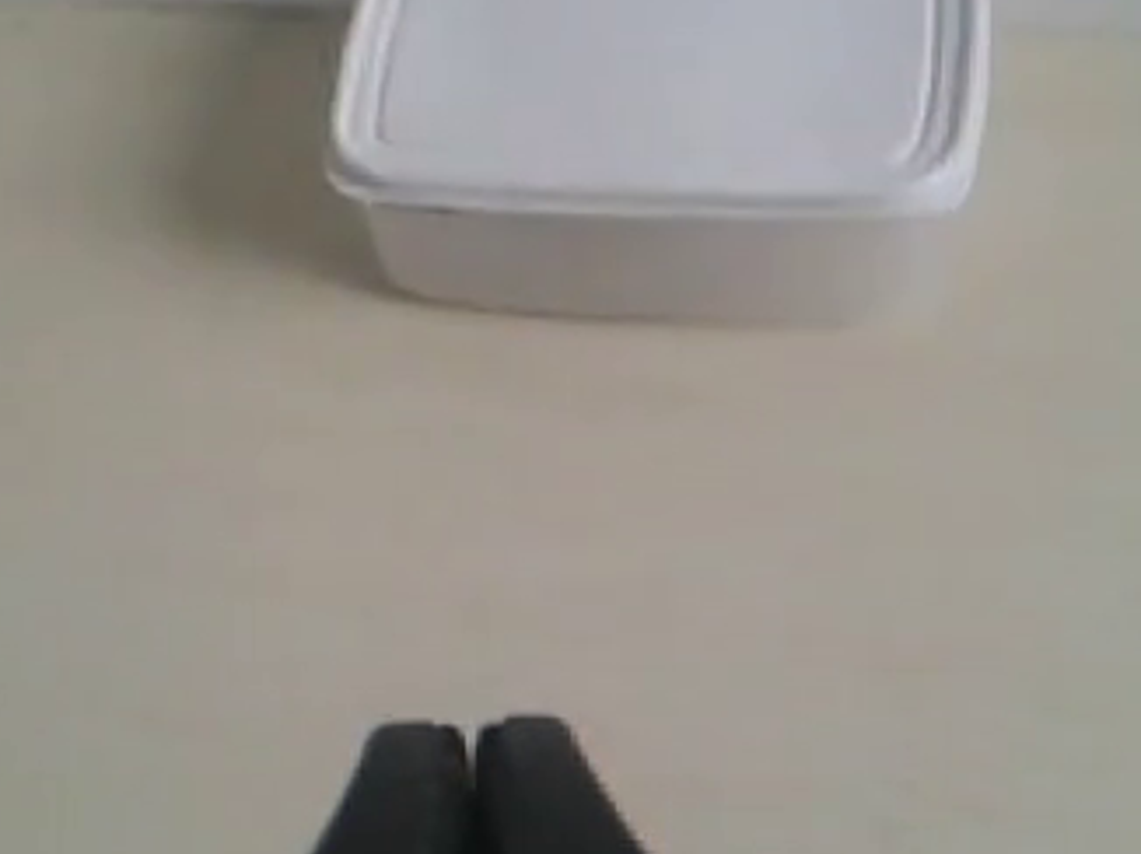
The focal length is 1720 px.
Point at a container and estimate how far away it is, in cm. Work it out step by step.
Pixel: (666, 71)
Edge pixels: (338, 84), (985, 106)
Size in the image = √((985 − 338)² + (106 − 84)²) = 647 px
True size ≈ 18.9 cm
Depth = focal length × true size ÷ size in the image = 1720 × 18.9 ÷ 647 = 50.2 cm
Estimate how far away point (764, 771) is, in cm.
44.9
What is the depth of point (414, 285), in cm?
54.7
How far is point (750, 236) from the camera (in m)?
0.489
